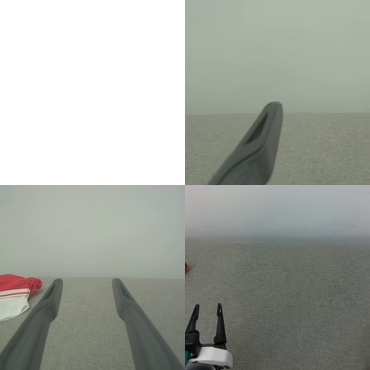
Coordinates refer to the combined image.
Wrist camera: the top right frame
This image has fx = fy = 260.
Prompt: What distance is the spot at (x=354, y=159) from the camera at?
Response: 32.3 centimeters

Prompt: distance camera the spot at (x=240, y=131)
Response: 46.2 centimeters

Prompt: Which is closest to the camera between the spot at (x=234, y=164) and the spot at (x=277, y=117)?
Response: The spot at (x=234, y=164)

